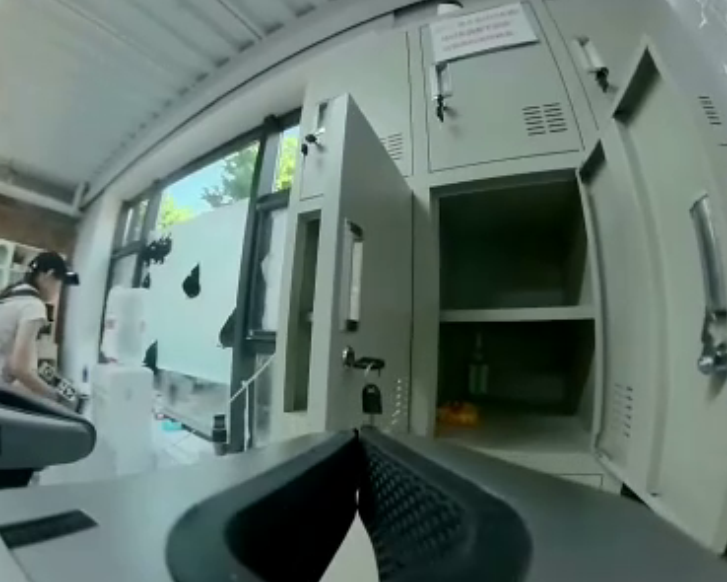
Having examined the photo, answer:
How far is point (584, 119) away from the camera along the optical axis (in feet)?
1.24

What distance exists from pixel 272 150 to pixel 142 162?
1604mm

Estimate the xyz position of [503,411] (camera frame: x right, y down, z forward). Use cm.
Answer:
(32.5, 28.2, 63.4)

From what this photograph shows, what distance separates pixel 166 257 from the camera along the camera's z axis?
7.570 feet

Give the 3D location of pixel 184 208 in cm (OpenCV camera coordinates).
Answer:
(-157.6, -72.0, 232.8)

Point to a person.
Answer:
(28, 320)

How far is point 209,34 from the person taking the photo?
1427mm

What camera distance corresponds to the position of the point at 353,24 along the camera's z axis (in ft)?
4.18

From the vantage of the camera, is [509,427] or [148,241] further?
[148,241]

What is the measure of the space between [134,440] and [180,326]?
0.89 metres

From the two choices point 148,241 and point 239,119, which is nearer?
point 239,119

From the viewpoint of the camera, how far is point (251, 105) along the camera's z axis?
68.41 inches

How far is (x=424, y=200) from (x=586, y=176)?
26.2 centimetres

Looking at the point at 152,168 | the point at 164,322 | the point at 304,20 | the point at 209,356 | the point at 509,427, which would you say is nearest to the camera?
the point at 509,427

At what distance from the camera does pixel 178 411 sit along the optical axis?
6.304 feet

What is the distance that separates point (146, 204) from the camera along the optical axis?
2.78 metres

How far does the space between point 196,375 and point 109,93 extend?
95.19 inches

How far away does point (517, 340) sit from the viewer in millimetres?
752
